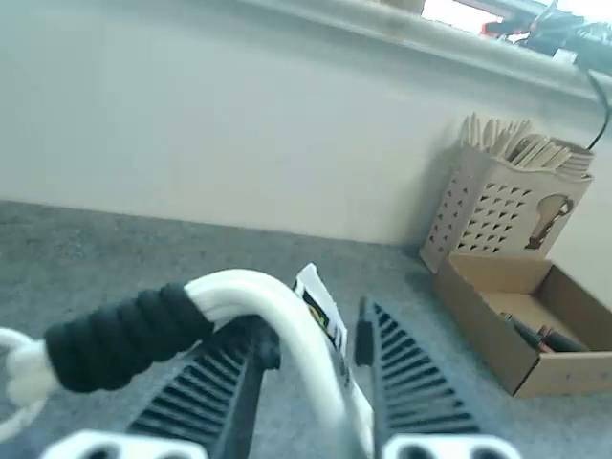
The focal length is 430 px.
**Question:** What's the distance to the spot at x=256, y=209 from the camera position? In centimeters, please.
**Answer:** around 53.4 cm

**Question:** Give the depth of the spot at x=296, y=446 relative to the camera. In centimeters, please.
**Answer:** around 28.8 cm

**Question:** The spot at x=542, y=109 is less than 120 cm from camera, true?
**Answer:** yes

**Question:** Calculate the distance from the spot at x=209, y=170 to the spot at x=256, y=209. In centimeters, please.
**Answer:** around 7.5 cm

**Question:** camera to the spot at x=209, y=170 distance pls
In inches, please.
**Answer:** around 19.6 in

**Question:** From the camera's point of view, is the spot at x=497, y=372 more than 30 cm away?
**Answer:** yes

